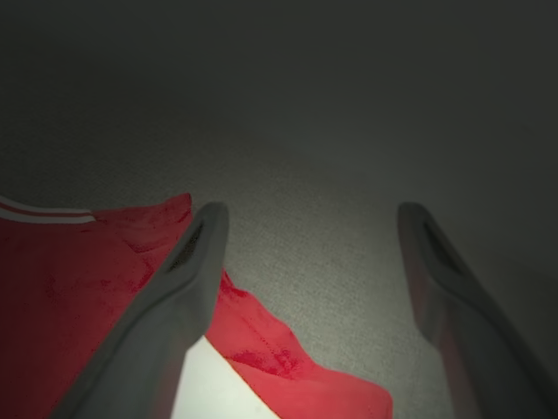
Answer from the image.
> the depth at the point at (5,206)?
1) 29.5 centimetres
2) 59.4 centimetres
1
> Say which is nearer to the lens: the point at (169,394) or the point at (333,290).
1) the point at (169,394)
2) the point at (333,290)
1
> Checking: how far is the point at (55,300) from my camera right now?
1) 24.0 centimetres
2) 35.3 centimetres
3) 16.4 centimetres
1
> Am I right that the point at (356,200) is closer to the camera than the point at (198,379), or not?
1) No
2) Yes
1
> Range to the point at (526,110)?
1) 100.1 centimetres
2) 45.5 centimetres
2
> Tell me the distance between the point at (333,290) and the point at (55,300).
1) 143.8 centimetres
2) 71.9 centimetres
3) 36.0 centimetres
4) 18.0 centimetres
4
